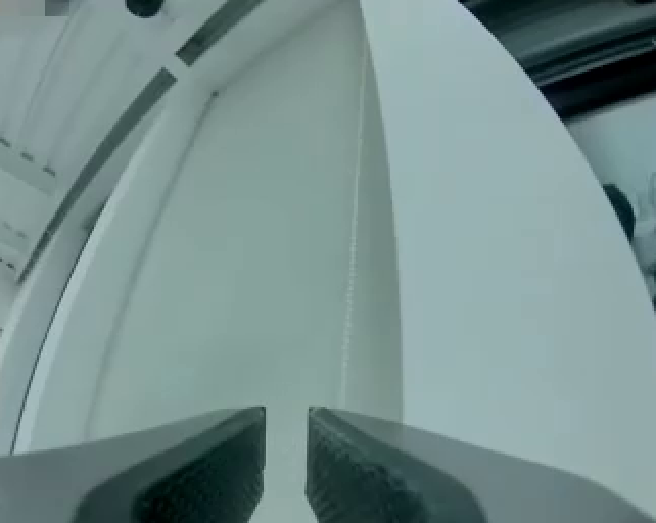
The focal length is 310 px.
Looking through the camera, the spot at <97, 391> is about 0.560 metres away.
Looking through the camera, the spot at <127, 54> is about 1.193 metres away.
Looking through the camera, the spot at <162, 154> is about 0.889 metres away.
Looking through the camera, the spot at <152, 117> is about 1.308 metres away.
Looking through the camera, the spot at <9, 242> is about 2.574 metres away.
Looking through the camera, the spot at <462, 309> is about 0.110 metres away.
